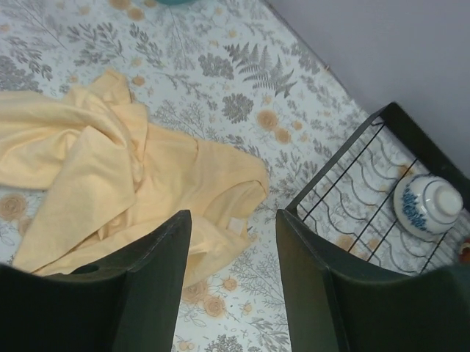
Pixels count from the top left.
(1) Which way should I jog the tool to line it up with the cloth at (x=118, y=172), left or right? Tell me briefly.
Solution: Should be left.
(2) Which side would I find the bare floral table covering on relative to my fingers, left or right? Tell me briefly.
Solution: Looks like left.
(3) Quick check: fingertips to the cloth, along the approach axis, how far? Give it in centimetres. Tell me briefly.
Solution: It's 18.5 cm.
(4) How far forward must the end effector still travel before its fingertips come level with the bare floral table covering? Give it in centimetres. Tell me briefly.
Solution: Roughly 41.7 cm ahead of the tips.
